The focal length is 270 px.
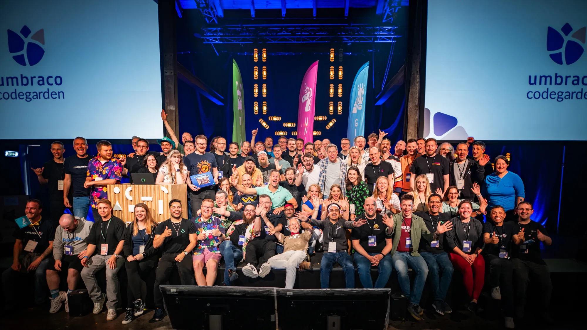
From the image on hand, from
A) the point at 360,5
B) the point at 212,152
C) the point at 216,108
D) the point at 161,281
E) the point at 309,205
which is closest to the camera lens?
the point at 161,281

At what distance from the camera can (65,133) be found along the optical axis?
5.36 meters

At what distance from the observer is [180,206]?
352 centimetres

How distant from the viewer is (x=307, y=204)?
4051 millimetres

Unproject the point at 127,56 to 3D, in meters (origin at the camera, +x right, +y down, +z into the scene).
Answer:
(-3.20, -2.09, 5.27)

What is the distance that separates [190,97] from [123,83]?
2313 millimetres

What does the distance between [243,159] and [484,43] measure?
5005mm

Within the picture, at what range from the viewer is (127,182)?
530 cm

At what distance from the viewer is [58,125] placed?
535 centimetres

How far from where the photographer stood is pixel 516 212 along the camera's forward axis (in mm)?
3701

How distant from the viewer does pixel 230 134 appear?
865 centimetres

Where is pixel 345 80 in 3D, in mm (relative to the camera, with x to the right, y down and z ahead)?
(1684, -2774, 8914)

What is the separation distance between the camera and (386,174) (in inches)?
165

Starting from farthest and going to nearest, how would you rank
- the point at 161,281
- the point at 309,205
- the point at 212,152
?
the point at 212,152
the point at 309,205
the point at 161,281

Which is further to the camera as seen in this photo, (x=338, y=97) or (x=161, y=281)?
(x=338, y=97)

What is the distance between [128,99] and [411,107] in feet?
18.1

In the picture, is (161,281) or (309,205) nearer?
(161,281)

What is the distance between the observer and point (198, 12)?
6.34 meters

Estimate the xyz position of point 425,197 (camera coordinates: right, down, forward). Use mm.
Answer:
(1971, 488, 4082)

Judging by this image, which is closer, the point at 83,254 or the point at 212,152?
the point at 83,254

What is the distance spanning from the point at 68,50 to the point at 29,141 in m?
1.99

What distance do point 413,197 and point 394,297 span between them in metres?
1.42

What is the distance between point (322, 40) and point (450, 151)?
203 inches
